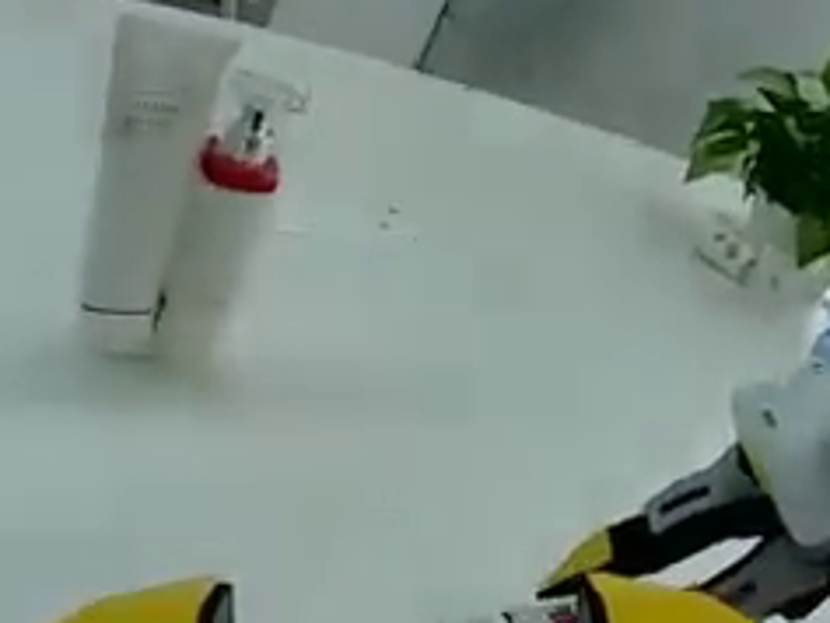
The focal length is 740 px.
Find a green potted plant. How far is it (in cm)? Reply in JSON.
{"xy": [817, 148], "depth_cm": 87.8}
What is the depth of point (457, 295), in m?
0.607
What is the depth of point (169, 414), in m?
0.364
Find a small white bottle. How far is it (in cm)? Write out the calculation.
Location: (239, 166)
Edge pixels: (187, 207), (272, 229)
Span in pixels = √((272 - 187)² + (229 - 207)²) = 88 px
Actual span ≈ 4.4 cm
Depth = focal length · actual span / span in pixels = 740 · 4.4 / 88 = 37.0 cm
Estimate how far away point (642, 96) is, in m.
2.831
